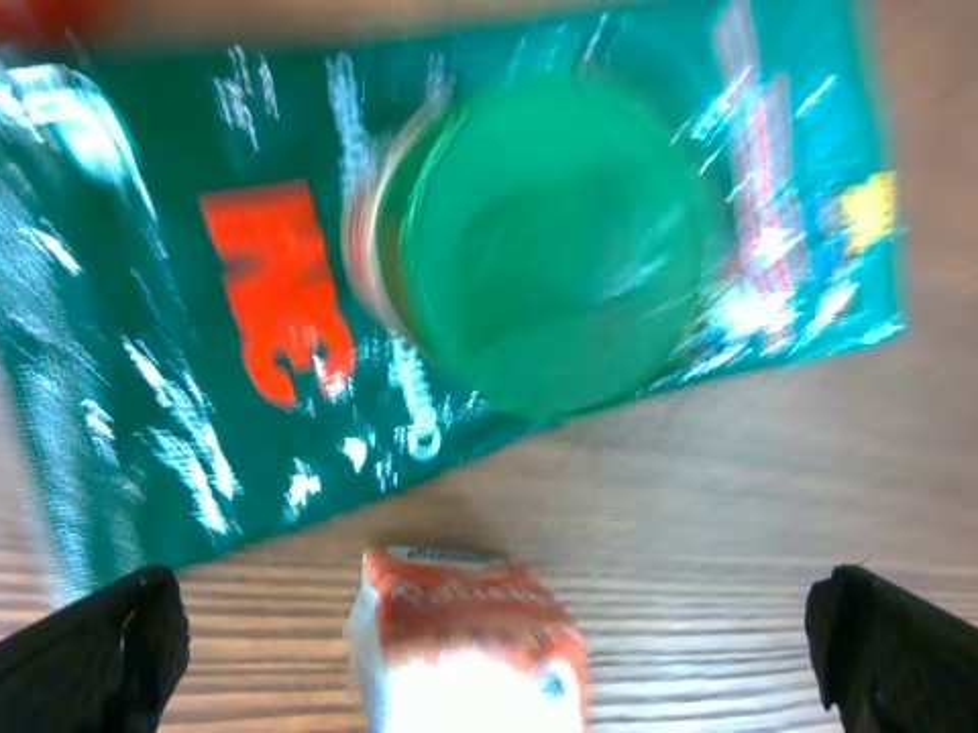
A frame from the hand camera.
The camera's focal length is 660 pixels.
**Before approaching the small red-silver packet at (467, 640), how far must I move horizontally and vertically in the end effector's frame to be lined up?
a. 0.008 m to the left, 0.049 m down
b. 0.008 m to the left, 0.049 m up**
a

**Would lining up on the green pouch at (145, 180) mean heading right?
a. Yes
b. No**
b

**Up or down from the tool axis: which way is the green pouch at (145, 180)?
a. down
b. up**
b

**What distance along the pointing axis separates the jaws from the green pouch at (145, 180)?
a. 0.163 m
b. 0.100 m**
b

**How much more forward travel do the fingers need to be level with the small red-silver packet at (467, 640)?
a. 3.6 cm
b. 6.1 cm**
a

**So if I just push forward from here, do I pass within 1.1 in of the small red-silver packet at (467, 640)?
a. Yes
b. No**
b

